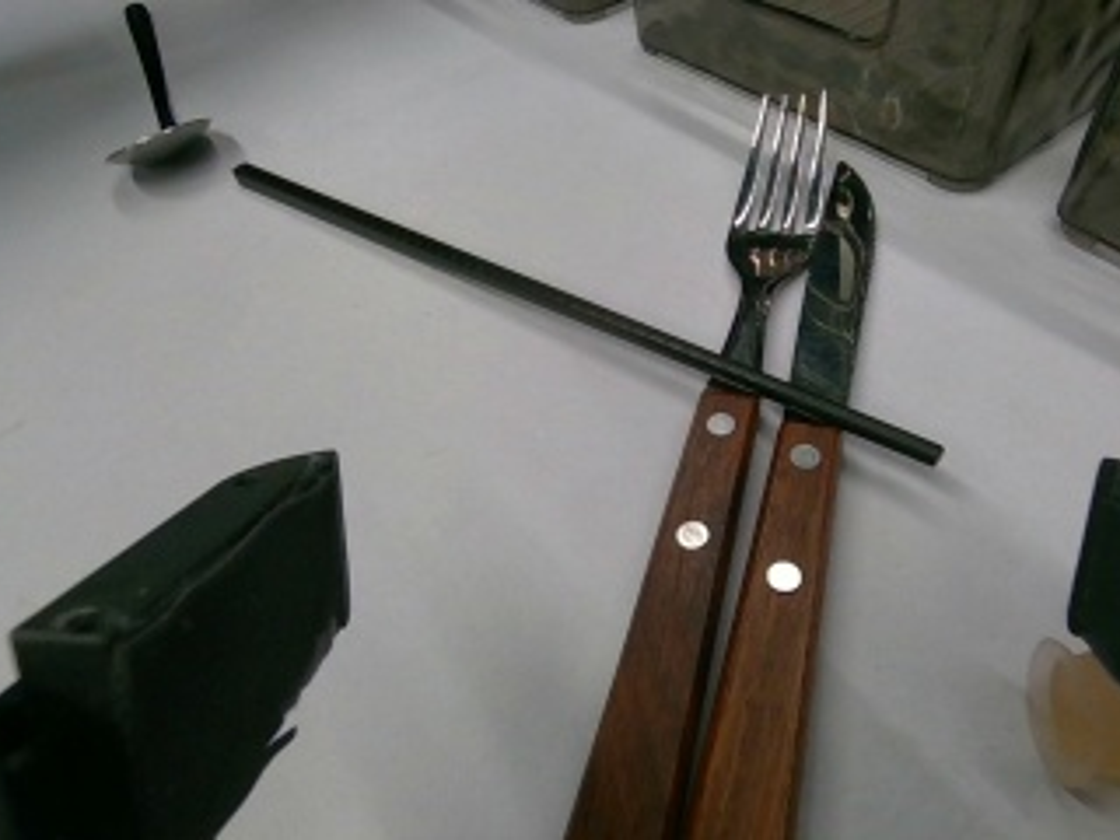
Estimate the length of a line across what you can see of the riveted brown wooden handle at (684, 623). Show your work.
Physical size ~ 1.4 cm
Endpoints: (634, 609), (715, 632)
Apparent size = sqrt((715 - 634)**2 + (632 - 609)**2) = 84 px
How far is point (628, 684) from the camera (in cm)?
12.3
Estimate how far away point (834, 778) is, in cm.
12.0
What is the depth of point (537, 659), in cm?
13.8
